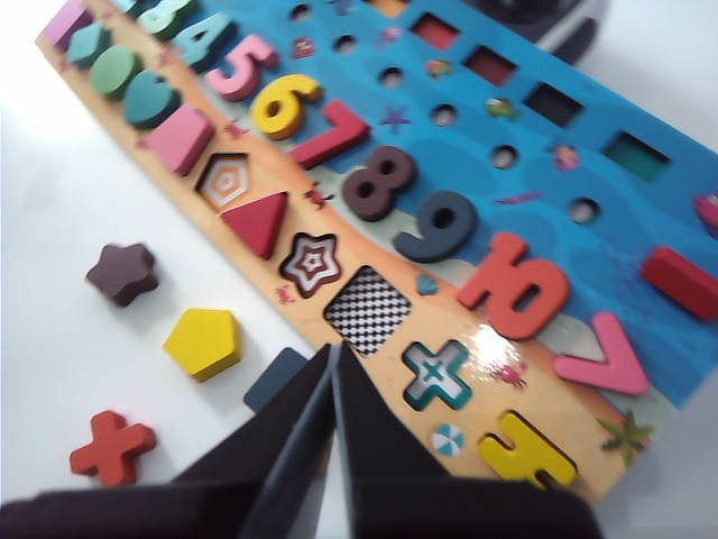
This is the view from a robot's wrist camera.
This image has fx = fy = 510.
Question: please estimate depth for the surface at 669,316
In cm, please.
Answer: approximately 20.5 cm

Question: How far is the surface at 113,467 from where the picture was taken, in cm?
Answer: approximately 22.5 cm

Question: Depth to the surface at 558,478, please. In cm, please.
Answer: approximately 19.7 cm

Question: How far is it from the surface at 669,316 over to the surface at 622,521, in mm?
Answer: approximately 88 mm

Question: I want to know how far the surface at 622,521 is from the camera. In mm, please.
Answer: approximately 213 mm

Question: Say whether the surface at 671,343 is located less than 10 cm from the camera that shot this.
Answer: no

